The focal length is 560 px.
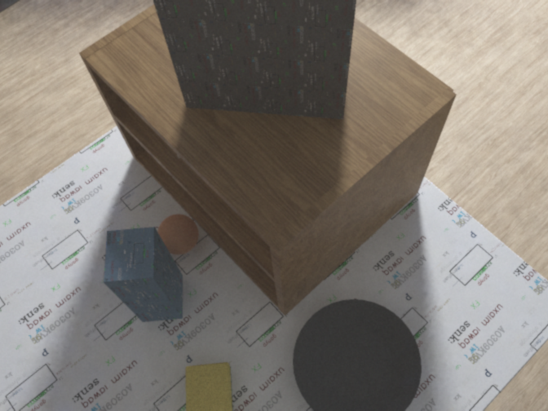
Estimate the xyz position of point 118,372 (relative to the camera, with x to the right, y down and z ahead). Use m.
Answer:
(-0.237, 0.254, 0.860)

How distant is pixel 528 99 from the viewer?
2010 millimetres

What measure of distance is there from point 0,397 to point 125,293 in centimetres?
28.6

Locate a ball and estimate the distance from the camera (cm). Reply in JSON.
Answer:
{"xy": [178, 233], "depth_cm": 88.8}

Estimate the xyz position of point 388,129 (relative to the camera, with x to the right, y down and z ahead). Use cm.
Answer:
(14.5, -9.7, 70.6)

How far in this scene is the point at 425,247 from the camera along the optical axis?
3.037ft

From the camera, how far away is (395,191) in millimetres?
844

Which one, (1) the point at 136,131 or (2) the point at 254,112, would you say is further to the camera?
(1) the point at 136,131

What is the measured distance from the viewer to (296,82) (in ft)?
2.169

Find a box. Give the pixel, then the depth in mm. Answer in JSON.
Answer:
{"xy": [143, 274], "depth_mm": 720}

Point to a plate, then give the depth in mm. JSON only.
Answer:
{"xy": [356, 359], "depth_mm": 846}

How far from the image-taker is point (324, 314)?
865mm

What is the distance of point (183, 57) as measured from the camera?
25.41 inches

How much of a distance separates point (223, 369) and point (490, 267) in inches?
17.97

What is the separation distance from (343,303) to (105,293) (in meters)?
0.386

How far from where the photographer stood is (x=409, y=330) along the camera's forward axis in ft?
2.769

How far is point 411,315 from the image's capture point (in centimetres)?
87.6

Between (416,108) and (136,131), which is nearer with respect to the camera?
(416,108)

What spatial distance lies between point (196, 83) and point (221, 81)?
0.110 feet

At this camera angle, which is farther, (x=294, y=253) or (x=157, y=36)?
(x=157, y=36)
